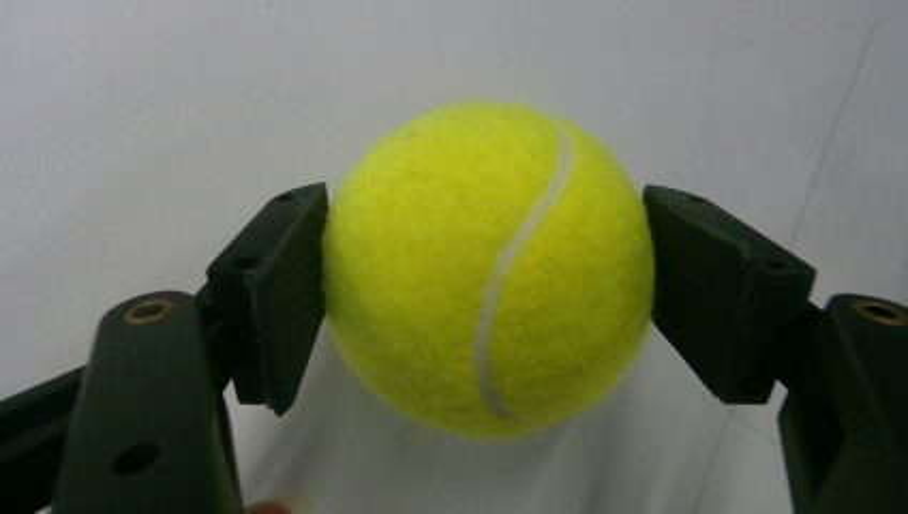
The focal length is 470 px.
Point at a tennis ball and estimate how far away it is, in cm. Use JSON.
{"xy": [489, 245], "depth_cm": 7.7}
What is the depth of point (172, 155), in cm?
13.0
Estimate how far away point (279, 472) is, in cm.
11.0
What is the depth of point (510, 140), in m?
0.084
